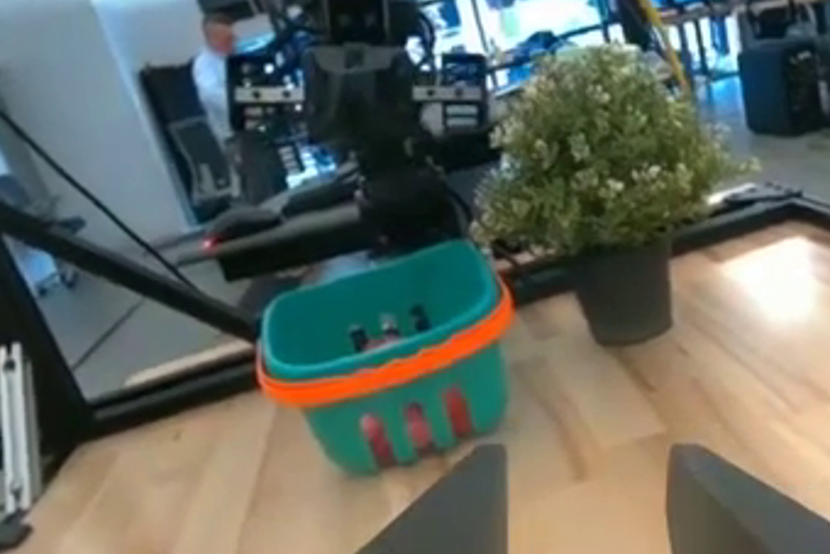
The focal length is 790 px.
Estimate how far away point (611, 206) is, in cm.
52.6
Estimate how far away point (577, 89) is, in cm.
53.8
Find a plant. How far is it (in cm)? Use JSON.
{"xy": [613, 169], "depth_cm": 52.6}
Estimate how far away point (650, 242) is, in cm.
58.1
